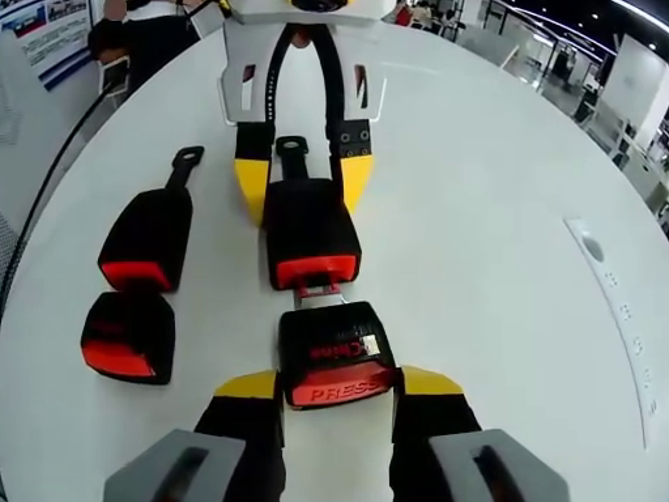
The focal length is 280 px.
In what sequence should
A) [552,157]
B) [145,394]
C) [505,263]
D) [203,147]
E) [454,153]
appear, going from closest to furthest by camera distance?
1. [145,394]
2. [505,263]
3. [203,147]
4. [454,153]
5. [552,157]

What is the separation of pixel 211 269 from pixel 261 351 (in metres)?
0.061

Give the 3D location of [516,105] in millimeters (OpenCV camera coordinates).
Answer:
(410, -327, 459)

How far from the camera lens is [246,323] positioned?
0.142m

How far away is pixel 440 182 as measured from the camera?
235 millimetres

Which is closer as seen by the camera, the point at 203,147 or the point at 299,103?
the point at 203,147

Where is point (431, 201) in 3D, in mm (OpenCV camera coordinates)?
(80, -40, 217)

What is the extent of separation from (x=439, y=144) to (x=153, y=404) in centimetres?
33.5

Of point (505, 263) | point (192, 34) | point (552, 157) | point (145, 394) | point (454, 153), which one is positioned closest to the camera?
point (145, 394)

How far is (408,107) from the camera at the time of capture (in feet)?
1.059

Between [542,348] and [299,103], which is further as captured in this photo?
[299,103]

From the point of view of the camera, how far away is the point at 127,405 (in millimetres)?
101

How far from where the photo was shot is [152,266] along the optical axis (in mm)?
123

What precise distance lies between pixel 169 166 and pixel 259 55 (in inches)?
6.00

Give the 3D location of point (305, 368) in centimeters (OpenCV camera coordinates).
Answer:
(-1.2, 4.7, 10.5)

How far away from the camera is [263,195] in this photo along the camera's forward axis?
6.30 inches

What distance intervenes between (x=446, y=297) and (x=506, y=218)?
11.8 cm

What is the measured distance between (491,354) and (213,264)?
0.597ft

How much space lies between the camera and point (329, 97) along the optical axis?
14.9 centimetres

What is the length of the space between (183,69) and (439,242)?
0.540 metres

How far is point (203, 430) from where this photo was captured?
0.062 metres

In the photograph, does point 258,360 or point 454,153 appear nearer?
point 258,360

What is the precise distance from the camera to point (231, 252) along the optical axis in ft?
0.551
